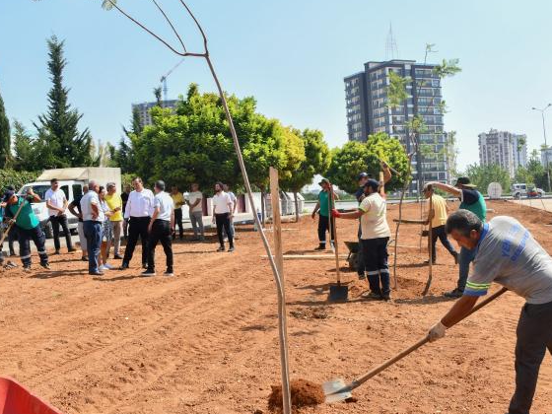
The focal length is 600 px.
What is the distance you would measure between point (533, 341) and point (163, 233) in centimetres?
755

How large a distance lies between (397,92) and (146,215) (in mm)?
5811

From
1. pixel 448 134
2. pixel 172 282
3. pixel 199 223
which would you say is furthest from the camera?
pixel 448 134

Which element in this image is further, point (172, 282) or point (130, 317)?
point (172, 282)

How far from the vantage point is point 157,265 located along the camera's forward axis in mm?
12936

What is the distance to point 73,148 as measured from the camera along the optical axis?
1582 inches

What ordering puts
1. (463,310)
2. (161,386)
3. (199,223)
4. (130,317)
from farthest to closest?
(199,223)
(130,317)
(161,386)
(463,310)

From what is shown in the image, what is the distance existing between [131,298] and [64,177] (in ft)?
41.3

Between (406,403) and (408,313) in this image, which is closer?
(406,403)

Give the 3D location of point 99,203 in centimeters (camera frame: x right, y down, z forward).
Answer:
(-329, -6, 1100)

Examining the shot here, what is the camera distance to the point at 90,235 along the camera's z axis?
35.6ft

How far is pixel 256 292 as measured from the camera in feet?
31.5

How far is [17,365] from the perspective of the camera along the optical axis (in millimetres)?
5804

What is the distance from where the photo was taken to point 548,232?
71.6 ft

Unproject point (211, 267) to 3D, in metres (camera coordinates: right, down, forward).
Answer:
(-1.37, 1.29, 12.60)

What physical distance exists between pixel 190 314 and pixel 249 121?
14.5 metres

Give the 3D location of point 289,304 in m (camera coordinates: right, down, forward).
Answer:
(0.19, 1.39, 8.56)

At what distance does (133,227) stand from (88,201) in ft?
3.11

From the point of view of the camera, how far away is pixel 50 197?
532 inches

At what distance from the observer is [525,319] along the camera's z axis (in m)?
4.09

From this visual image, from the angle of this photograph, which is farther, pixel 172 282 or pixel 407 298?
pixel 172 282

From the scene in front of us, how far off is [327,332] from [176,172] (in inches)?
526

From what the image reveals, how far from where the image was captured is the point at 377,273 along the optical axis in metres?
8.59
